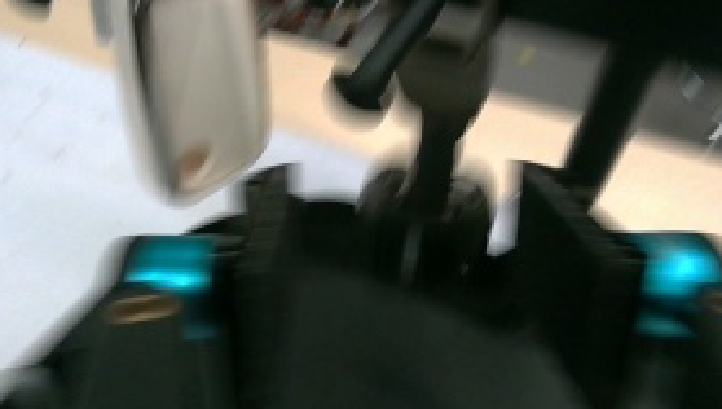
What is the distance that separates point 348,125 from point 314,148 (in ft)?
0.121

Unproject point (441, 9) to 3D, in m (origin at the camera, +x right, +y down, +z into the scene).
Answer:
(0.015, -0.035, 0.101)

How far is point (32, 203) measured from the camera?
30.4 cm

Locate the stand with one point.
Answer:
[430,148]

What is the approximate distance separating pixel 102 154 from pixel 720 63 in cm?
30.8

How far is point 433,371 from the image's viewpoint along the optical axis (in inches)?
9.40

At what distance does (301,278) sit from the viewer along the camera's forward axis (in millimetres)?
265

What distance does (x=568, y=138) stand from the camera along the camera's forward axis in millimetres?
329

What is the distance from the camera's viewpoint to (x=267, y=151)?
314mm

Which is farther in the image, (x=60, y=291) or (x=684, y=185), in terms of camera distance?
(x=684, y=185)

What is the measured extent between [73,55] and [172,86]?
30.8 centimetres

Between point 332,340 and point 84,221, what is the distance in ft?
0.497

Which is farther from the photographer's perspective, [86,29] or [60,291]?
[86,29]

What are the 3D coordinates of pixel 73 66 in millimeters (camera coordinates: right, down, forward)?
(-192, -93, 367)

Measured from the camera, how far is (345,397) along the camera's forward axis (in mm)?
235

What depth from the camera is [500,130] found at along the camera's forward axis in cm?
33.5

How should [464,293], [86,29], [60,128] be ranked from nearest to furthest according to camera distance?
[464,293] → [60,128] → [86,29]

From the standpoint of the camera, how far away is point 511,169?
319 millimetres
